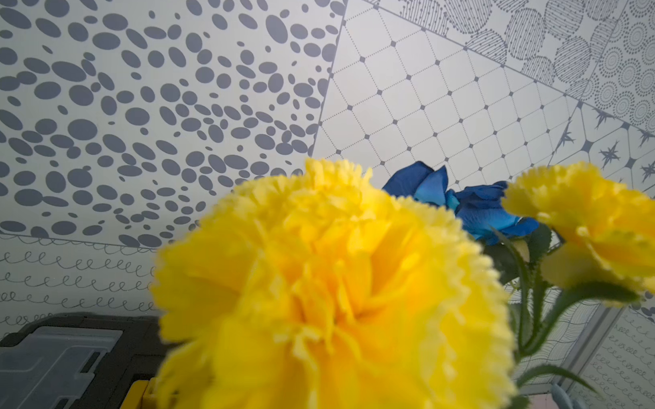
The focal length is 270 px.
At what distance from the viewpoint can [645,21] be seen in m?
0.391

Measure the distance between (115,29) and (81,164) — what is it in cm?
13.9

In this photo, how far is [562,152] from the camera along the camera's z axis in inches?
17.64

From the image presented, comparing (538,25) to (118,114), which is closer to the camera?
(118,114)

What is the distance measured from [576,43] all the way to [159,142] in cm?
59.2

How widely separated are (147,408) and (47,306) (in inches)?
8.09

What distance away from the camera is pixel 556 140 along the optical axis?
1.429 ft

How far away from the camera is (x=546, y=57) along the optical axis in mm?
378

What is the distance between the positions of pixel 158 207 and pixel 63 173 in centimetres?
9.5

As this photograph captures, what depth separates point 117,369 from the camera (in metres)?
0.298

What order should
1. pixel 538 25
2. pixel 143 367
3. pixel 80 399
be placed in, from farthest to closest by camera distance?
pixel 538 25, pixel 143 367, pixel 80 399

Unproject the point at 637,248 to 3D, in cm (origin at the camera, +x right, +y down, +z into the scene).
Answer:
(9.6, 1.3, 7.9)

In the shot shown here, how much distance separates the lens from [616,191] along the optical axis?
8.7cm

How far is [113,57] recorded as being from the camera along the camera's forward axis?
0.928 feet

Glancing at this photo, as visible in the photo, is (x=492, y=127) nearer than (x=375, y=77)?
No

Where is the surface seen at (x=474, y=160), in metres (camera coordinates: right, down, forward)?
(0.235, -0.066, 0.416)

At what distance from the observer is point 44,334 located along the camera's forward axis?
1.025ft

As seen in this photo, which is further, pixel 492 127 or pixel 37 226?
pixel 492 127

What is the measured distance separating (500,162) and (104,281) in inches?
23.36

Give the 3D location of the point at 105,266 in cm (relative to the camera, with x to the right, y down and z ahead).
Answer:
(-27.7, 7.2, 35.7)

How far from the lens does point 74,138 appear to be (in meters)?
0.301

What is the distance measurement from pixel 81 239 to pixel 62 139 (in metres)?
0.112

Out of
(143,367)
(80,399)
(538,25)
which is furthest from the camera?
(538,25)
